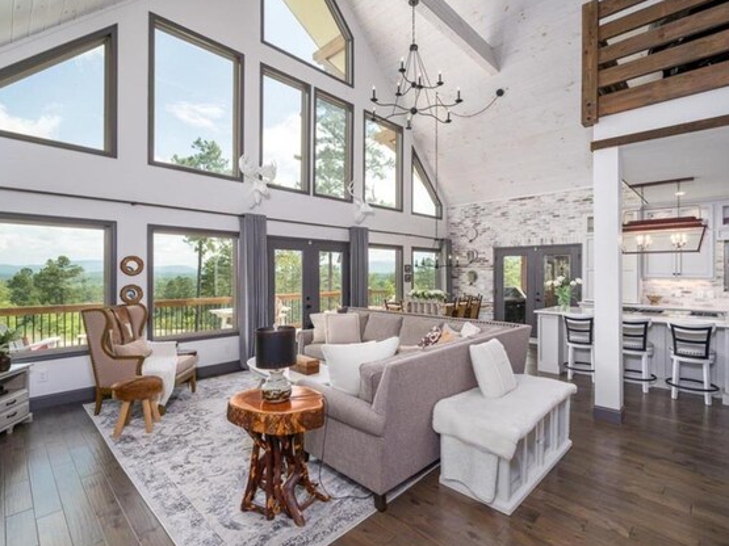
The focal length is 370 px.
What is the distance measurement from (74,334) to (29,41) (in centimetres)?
344

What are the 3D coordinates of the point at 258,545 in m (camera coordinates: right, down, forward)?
(-0.60, 1.55, 2.12)

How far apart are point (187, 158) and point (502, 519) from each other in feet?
19.2

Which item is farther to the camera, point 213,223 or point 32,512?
point 213,223

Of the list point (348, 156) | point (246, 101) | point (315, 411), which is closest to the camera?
point (315, 411)

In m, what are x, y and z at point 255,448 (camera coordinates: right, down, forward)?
(-0.70, 1.13, 2.41)

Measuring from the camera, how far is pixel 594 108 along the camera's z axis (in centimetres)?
387

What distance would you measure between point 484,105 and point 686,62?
4.14 m

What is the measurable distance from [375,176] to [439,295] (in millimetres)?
3396

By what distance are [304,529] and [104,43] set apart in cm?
606

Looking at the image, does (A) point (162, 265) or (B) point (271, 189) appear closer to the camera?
(A) point (162, 265)

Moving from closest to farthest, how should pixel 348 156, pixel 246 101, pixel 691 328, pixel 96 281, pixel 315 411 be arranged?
1. pixel 315 411
2. pixel 691 328
3. pixel 96 281
4. pixel 246 101
5. pixel 348 156

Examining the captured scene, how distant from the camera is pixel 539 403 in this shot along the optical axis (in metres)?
2.78

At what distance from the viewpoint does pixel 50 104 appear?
453 centimetres

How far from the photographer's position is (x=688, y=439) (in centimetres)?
334

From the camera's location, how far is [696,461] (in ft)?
9.69

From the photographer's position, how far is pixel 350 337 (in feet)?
18.3

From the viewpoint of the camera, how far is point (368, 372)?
256 cm

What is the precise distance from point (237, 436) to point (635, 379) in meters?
4.73

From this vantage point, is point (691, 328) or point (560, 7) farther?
point (560, 7)

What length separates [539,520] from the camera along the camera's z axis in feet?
7.56

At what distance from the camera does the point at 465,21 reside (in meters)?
6.24

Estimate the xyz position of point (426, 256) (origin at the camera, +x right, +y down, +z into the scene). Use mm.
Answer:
(1658, -443, 9779)
